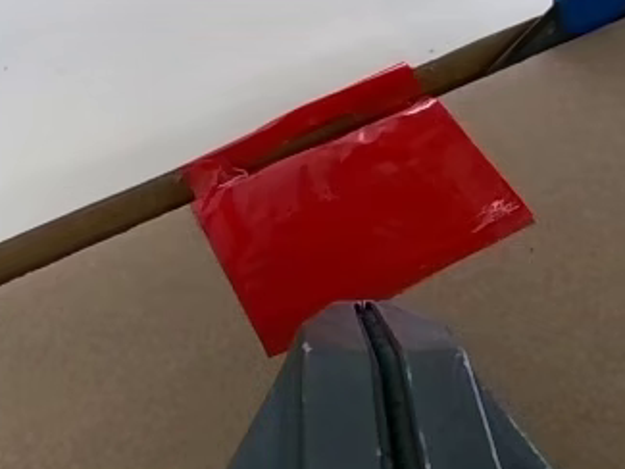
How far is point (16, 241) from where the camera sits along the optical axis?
12.8 centimetres

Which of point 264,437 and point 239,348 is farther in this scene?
point 239,348

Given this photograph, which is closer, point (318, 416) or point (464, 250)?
point (318, 416)

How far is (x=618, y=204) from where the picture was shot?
0.385 ft

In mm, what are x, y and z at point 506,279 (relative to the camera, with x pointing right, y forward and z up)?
(29, 111, -7)

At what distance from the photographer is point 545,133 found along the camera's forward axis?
0.126m

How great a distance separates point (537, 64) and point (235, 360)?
0.250ft

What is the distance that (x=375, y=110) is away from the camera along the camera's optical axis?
0.134 metres

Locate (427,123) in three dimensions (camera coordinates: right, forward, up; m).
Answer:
(0.019, 0.128, 0.019)

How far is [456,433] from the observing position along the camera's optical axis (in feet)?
0.212

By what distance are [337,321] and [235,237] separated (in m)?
0.041

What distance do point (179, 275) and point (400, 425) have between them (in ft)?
0.189

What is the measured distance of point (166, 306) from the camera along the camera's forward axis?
0.370 feet

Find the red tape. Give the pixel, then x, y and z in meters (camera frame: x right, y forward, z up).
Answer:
(360, 212), at (0.007, 0.118, 0.003)

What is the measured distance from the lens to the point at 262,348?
0.350 ft

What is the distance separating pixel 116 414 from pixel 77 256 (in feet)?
0.093

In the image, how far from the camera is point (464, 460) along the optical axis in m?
0.062

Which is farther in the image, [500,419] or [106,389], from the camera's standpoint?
[106,389]
